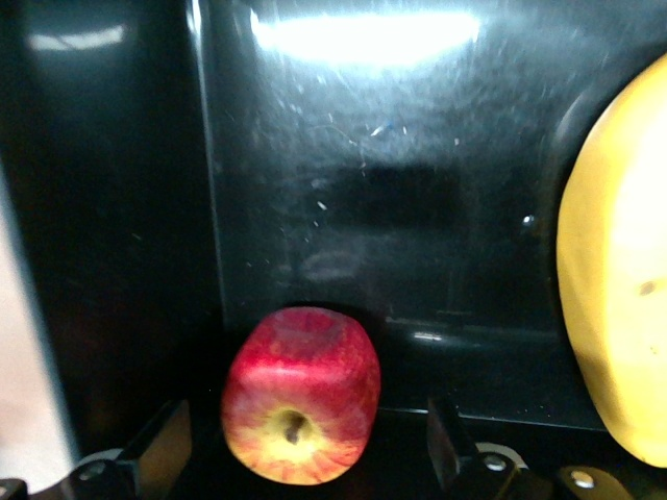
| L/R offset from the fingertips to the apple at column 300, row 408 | left by 0.3cm |
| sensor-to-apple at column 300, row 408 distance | 15.2cm |
